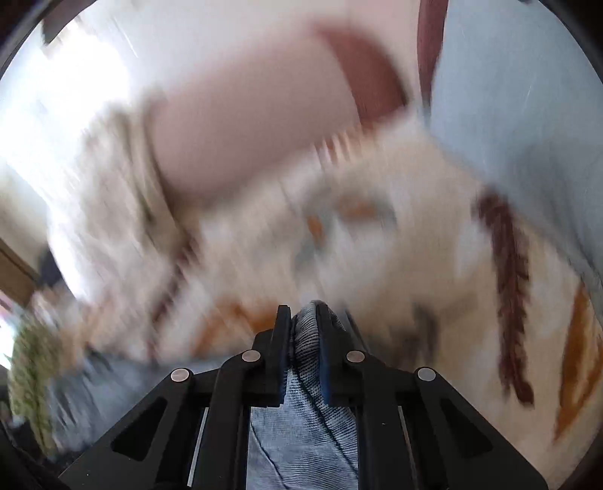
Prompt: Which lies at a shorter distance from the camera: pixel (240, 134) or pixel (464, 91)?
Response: pixel (464, 91)

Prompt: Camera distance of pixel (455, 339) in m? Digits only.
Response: 0.128

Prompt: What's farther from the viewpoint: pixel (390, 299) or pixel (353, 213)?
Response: pixel (353, 213)

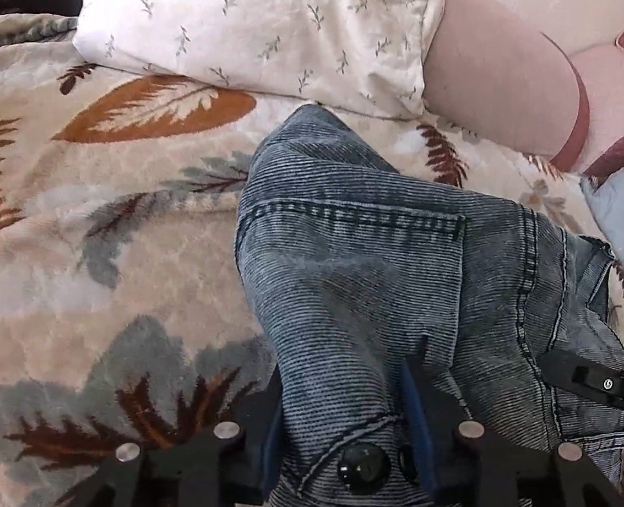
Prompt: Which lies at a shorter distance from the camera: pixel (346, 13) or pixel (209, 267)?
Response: pixel (209, 267)

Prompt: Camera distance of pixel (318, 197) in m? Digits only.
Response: 0.129

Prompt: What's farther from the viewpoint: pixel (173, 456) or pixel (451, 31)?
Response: pixel (451, 31)

